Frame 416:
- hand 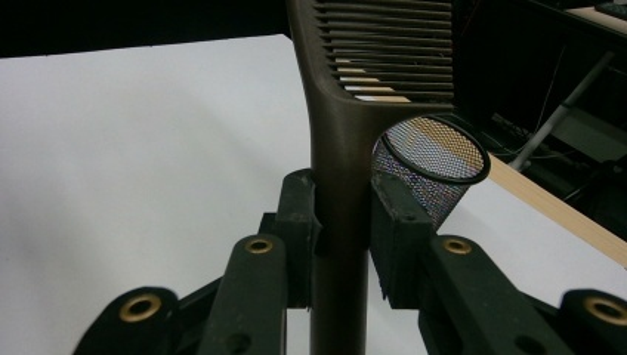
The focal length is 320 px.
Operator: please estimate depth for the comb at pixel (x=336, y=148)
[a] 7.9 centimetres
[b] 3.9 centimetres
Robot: a
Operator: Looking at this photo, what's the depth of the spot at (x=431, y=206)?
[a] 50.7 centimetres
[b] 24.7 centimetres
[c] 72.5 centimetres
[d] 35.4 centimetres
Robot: b
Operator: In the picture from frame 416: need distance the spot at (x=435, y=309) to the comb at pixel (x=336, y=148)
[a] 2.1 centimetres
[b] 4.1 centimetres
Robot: b
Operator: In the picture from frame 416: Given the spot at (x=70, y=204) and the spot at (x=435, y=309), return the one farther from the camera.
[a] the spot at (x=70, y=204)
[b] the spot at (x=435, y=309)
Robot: a
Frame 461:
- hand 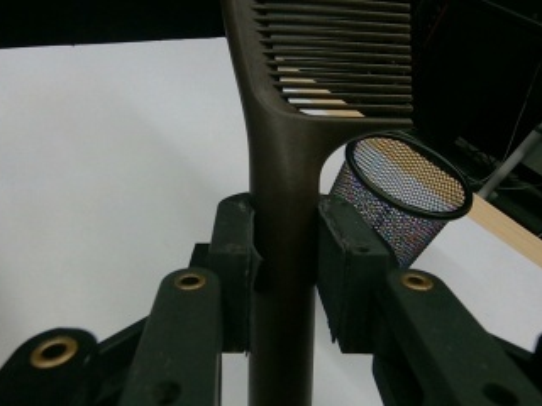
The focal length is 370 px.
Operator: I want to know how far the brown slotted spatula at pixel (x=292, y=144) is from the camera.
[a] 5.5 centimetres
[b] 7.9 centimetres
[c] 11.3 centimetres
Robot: b
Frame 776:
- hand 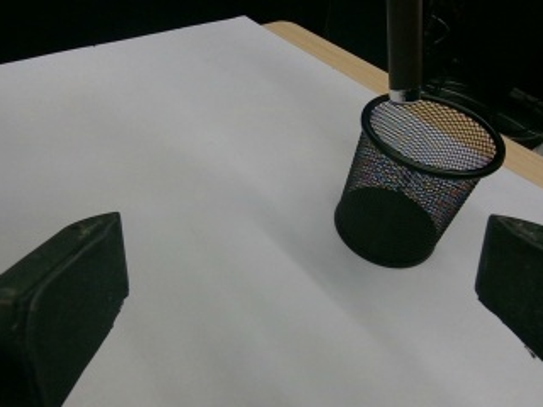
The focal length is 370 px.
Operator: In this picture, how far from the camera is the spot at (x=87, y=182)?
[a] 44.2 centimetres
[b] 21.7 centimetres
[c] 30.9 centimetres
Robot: c
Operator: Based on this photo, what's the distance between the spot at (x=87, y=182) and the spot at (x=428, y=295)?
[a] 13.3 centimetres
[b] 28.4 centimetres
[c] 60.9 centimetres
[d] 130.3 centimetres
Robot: b
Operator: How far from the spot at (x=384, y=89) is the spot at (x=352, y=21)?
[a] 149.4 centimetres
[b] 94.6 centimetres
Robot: b
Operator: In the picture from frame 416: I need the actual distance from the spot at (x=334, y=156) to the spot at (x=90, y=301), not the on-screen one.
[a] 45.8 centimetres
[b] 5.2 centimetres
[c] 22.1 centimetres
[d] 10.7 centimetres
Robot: c
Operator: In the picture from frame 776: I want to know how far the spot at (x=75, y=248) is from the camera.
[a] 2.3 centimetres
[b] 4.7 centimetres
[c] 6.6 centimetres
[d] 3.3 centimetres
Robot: c
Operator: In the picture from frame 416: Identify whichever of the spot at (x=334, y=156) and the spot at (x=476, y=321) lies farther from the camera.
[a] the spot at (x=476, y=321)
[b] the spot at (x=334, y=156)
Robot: b
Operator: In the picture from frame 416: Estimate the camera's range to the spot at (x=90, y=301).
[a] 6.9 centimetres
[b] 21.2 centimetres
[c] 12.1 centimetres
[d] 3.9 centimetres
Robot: b
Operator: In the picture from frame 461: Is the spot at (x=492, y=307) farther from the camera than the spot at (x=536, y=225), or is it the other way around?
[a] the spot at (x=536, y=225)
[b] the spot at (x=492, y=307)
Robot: a
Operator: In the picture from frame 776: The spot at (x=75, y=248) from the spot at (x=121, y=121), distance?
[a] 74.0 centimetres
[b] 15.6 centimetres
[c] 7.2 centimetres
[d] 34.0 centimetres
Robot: d
